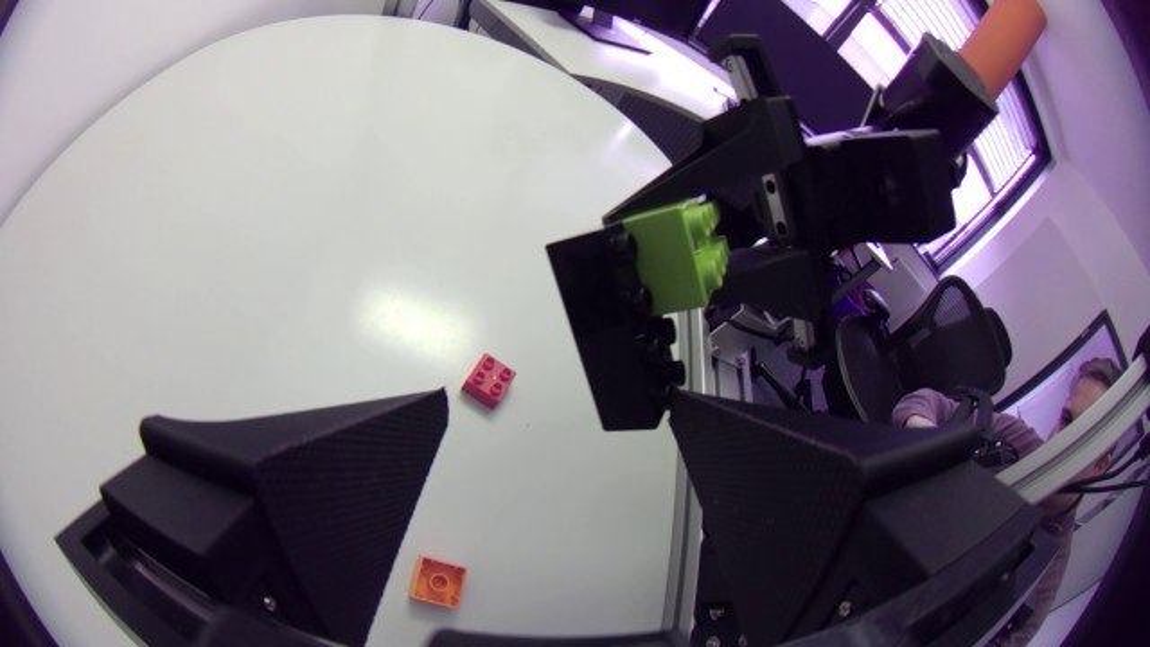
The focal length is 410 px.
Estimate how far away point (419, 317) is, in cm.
33.9
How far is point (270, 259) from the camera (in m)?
0.298
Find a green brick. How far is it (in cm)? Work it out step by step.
Position in the image: (680, 252)
Endpoints: (665, 206), (695, 308)
Size in the image = sqrt((695 - 665)^2 + (308 - 206)^2) = 106 px
True size ≈ 3.1 cm
Depth = focal length * true size / size in the image = 410 * 3.1 / 106 = 12.0 cm
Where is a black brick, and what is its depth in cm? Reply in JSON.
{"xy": [619, 333], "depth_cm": 11.4}
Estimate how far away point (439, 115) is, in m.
0.519
